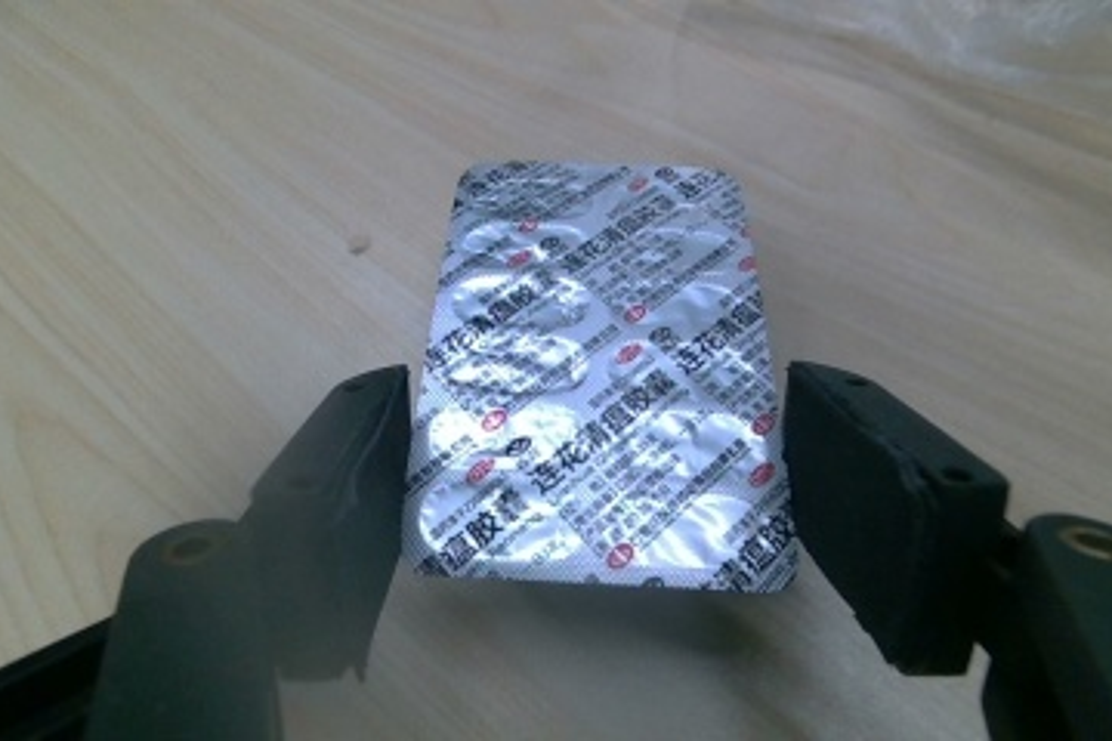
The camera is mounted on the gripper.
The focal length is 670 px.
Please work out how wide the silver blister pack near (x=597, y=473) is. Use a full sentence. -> The width of the silver blister pack near (x=597, y=473) is 4.8 cm.
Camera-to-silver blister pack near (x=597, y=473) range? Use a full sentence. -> Judging by eye, the silver blister pack near (x=597, y=473) is 8.8 cm from the camera.
